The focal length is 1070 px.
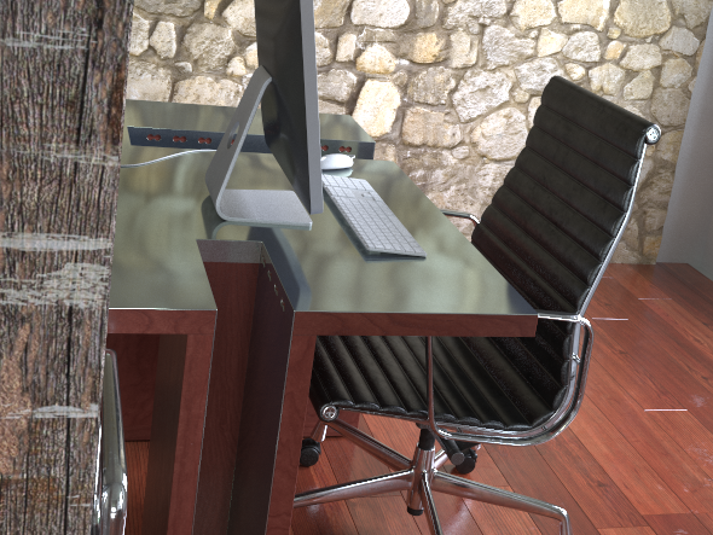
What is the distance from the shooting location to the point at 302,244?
1.97 metres

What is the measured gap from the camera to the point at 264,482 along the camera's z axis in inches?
73.3

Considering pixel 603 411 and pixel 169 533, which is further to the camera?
pixel 603 411

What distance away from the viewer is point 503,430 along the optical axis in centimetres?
208

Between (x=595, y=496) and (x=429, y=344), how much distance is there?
99cm

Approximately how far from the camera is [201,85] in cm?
363

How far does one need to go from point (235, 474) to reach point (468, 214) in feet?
2.66

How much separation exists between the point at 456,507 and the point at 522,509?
9.5 inches

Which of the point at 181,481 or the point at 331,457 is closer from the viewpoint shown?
the point at 181,481

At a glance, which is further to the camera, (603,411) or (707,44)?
(707,44)

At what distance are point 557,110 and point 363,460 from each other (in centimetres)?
101

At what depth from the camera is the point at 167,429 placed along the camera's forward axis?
185 cm

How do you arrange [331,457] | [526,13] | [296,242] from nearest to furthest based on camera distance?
[296,242] → [331,457] → [526,13]

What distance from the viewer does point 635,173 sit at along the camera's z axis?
200 cm

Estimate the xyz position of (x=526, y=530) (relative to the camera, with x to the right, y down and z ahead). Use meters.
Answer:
(0.39, 0.60, 2.53)

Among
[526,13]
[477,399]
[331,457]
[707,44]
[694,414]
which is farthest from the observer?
[707,44]

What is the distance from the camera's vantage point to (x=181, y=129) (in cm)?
259

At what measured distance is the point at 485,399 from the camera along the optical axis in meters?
2.17

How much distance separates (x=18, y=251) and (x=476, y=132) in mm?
3329

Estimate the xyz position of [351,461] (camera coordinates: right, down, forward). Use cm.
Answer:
(-1, 48, 270)

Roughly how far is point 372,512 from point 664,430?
101cm

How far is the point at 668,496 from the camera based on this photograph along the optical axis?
2.75 m

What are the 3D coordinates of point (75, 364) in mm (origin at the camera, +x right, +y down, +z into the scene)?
(-203, 69, 789)
